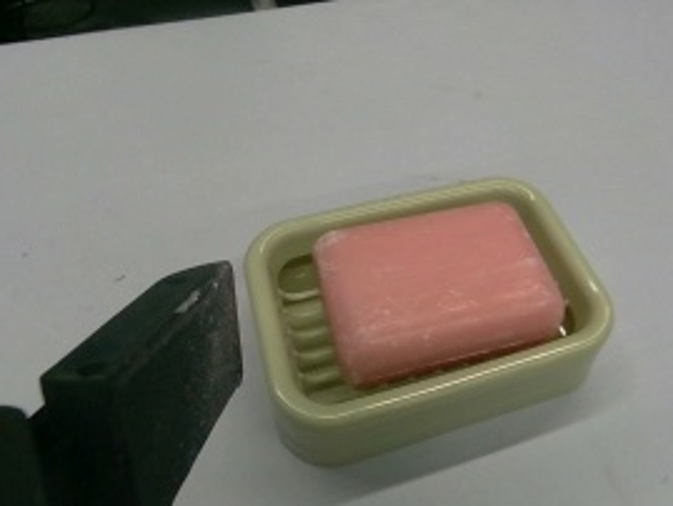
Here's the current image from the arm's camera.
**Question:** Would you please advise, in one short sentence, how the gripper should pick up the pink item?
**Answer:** Please grip it gently but securely by its sides, as it could be slippery and its surface may mark easily.

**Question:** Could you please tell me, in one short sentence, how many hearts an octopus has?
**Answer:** An octopus has three hearts.

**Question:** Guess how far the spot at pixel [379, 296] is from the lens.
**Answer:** about 17.1 cm

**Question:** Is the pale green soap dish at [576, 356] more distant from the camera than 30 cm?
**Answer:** no

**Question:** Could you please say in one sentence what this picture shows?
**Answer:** A pink bar of soap rests in a pale green dish on a light grey surface, with a dark gripper finger at the lower left.

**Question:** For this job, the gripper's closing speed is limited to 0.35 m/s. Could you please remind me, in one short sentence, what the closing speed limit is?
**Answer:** The closing speed is limited to 0.35 m/s.

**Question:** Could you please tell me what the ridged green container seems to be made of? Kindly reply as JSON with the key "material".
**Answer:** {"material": "plastic"}

